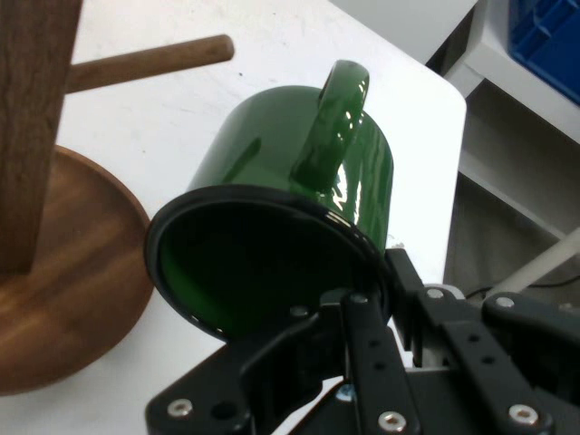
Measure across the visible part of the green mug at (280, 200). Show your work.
Real size ≈ 9.7 cm
Opposite edges: (147, 240), (392, 168)
Size in pixels = sqrt((392 - 147)^2 + (240 - 168)^2) = 255 px
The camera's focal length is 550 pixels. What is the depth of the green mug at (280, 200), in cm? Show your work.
Distance from the camera = focal length * real size / size in pixels = 550 * 9.7 / 255 = 20.9 cm
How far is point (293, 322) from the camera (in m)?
0.142
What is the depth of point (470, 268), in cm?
135.4
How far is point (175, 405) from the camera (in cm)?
10.8
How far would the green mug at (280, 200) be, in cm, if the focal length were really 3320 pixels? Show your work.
Distance from the camera = focal length * real size / size in pixels = 3320 * 9.7 / 255 = 126.3 cm
